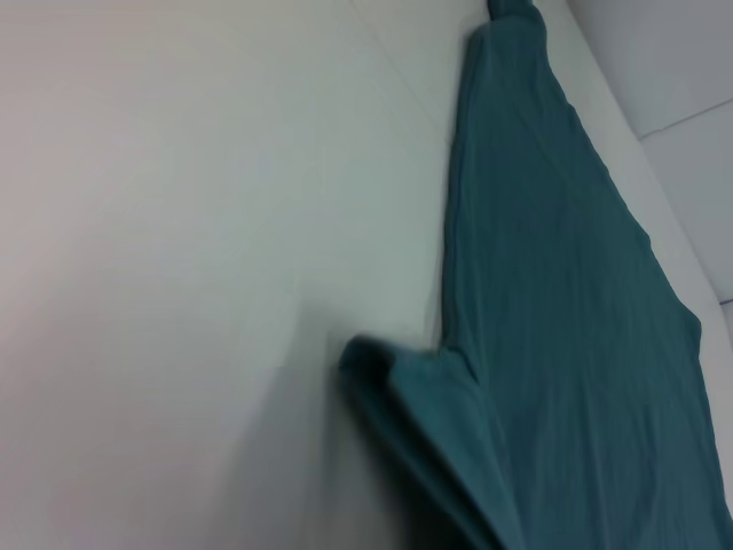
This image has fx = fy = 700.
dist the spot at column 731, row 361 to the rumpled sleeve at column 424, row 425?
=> I get 95.6 centimeters.
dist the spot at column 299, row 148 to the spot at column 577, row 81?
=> I get 58.3 centimeters.
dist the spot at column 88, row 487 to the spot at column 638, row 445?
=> I get 43.4 centimeters.
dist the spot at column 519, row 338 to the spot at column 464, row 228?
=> I get 6.7 centimeters.
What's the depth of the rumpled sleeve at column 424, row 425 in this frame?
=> The depth is 24.5 centimeters.
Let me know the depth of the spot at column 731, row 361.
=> Close to 104.0 centimeters.
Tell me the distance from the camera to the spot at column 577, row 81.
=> 75.6 centimeters or so.
